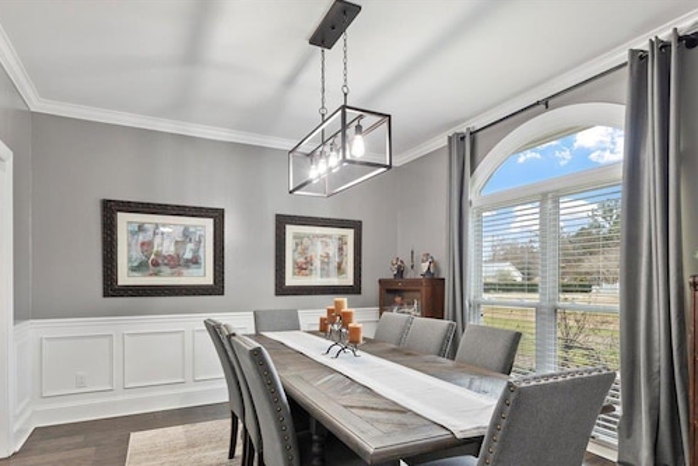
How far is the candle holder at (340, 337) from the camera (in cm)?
299.2
